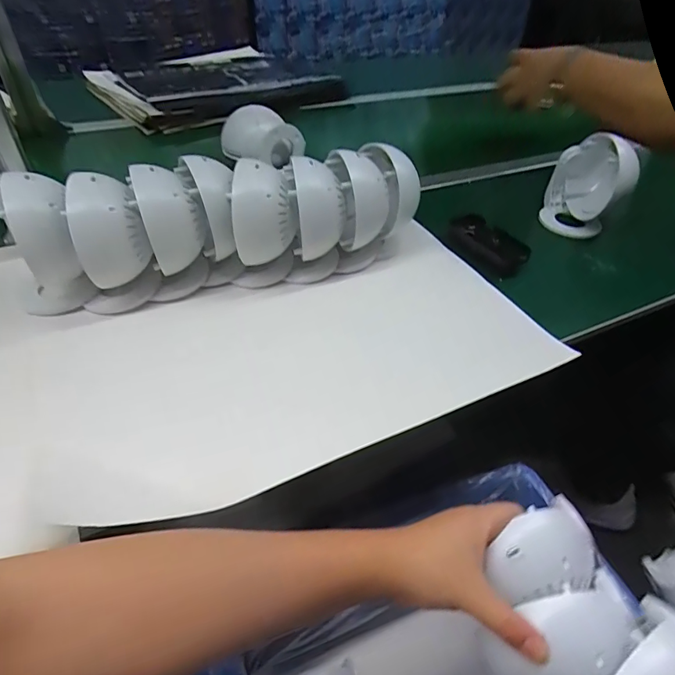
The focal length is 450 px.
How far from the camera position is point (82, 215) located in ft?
1.368

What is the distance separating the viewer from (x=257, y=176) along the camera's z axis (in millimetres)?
451

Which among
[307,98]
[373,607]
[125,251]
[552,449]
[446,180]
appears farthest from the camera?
[307,98]

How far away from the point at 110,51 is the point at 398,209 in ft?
7.363

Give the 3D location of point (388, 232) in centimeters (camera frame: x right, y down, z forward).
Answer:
(6.2, -12.7, 54.4)

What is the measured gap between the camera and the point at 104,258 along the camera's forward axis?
44.2cm

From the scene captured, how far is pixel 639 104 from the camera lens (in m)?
0.703

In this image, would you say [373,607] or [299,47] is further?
[299,47]

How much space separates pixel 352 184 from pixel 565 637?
0.421 meters

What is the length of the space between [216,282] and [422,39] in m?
2.532

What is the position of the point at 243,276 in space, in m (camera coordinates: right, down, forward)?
(-0.108, -0.070, 0.517)

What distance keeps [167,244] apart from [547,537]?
0.422m

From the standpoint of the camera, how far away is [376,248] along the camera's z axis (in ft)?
1.784

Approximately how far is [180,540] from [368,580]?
12.3 centimetres

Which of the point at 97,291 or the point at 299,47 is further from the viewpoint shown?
the point at 299,47

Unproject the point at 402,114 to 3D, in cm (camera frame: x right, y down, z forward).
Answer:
(17.3, -59.6, 120.3)

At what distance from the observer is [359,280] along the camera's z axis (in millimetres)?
545

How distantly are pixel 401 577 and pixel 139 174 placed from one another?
1.388ft

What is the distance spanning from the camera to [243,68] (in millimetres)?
1242

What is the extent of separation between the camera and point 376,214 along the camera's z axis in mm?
510

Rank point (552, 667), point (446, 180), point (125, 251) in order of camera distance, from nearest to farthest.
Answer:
1. point (552, 667)
2. point (125, 251)
3. point (446, 180)

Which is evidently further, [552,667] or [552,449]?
[552,449]

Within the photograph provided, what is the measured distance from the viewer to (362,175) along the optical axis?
48.5 cm
